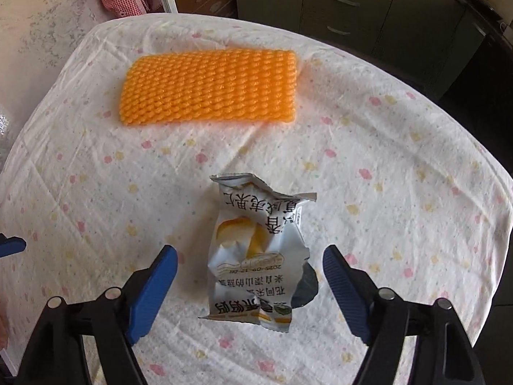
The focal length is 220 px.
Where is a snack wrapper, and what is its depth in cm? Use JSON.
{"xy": [261, 274], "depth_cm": 10.2}
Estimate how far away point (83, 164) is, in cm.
15.9
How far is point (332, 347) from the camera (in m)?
0.108
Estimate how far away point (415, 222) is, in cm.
12.9
